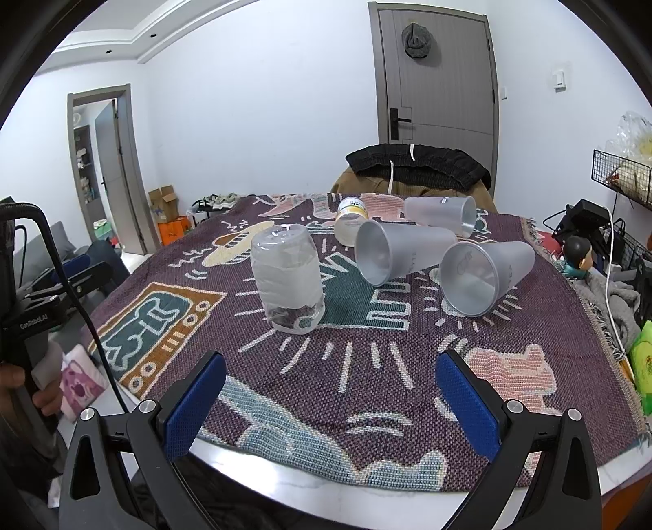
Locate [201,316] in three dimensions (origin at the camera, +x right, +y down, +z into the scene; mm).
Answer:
(-169, 48, 299)

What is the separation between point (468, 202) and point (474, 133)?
1.50 m

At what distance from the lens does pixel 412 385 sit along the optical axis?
20.3 cm

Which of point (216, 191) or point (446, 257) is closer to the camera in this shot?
point (446, 257)

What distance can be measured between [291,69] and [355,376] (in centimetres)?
207.8

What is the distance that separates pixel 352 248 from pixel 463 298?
0.21 metres

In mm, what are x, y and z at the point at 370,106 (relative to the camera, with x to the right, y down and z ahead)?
(291, -1232, 1454)

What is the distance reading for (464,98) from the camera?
1222 millimetres

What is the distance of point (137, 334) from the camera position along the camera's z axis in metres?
0.27

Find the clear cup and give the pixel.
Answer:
[287,278]

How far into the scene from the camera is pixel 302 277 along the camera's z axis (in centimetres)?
24.1

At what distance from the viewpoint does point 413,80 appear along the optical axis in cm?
125.6

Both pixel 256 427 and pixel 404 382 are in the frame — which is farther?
pixel 404 382

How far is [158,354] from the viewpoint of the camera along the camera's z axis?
243mm

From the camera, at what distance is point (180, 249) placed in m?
0.45

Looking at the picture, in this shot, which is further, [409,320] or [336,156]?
[336,156]

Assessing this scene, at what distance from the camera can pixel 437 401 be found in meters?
0.18

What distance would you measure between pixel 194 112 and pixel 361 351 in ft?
8.35

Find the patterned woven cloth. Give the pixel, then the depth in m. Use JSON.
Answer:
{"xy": [367, 367], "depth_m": 0.226}
